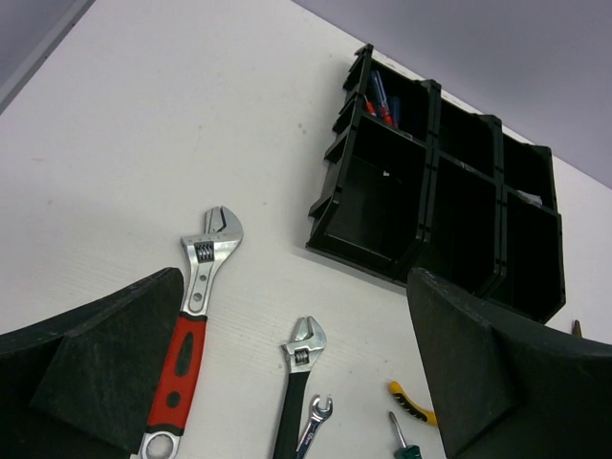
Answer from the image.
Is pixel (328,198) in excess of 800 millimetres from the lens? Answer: no
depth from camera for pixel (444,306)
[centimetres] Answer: about 10.9 centimetres
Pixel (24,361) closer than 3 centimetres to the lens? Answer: no
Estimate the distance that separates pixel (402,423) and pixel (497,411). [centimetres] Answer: about 39.6 centimetres
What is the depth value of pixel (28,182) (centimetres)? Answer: about 35.8 centimetres
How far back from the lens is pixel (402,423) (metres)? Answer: about 0.427 metres
